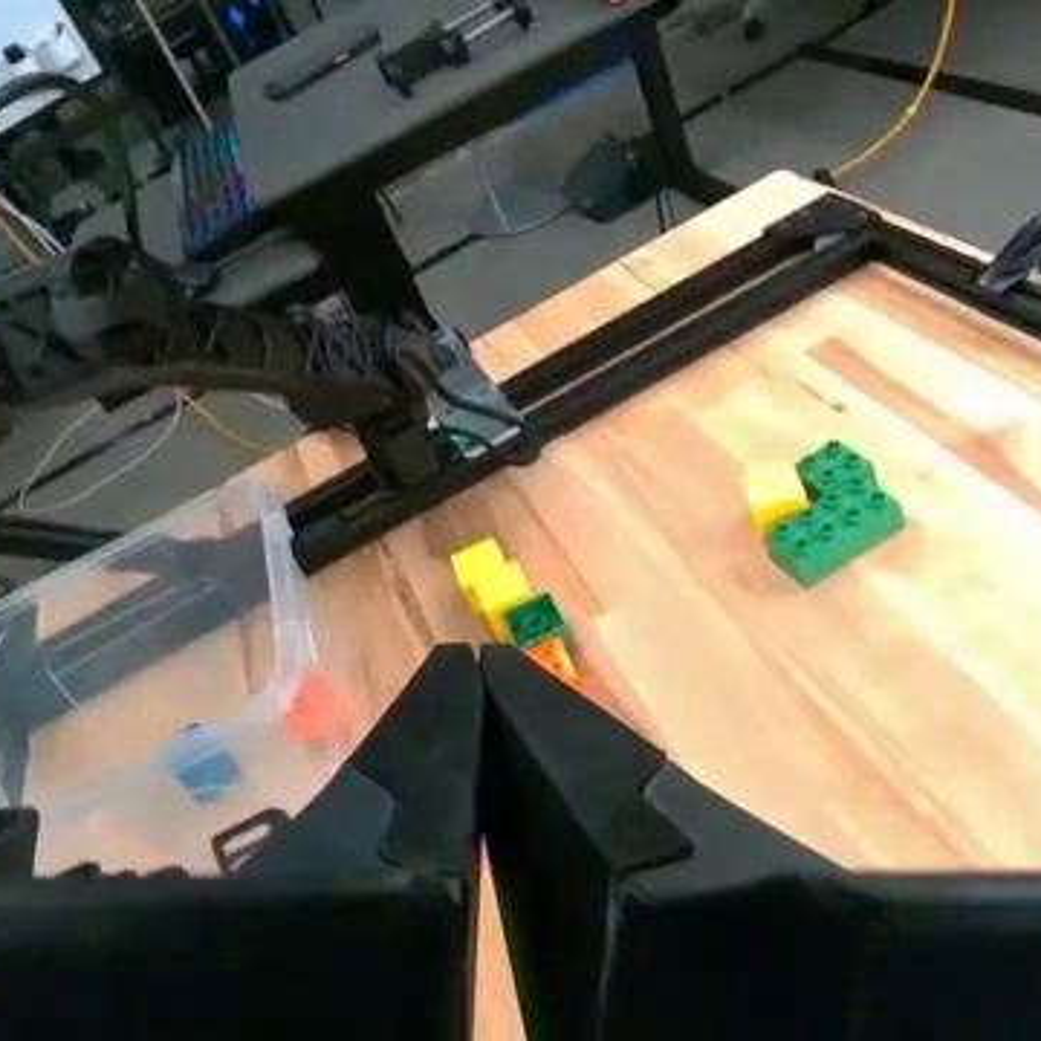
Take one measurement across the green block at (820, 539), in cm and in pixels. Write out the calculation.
Real size ≈ 6.9 cm
Opposite edges: (779, 564), (890, 497)
Size in the image = √((890 - 779)² + (564 - 497)²) = 130 px
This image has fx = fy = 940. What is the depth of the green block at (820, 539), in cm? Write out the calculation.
Depth = focal length × real size / size in the image = 940 × 6.9 / 130 = 49.9 cm
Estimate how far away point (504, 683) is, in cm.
9.3
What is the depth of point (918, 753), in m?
0.420
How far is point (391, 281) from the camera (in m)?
1.036
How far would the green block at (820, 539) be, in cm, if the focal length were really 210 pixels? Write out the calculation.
Depth = focal length × real size / size in the image = 210 × 6.9 / 130 = 11.1 cm
